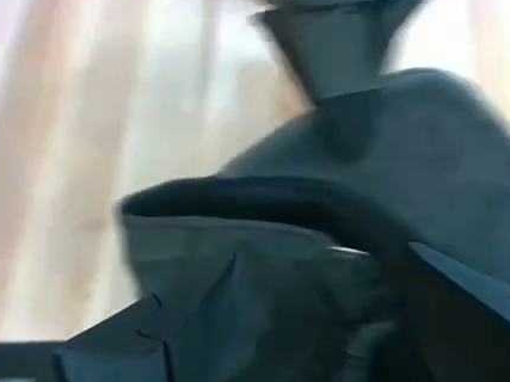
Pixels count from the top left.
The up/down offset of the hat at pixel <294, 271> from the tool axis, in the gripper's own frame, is 3.1 centimetres down.
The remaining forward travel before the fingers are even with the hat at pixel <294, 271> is 4.8 centimetres.
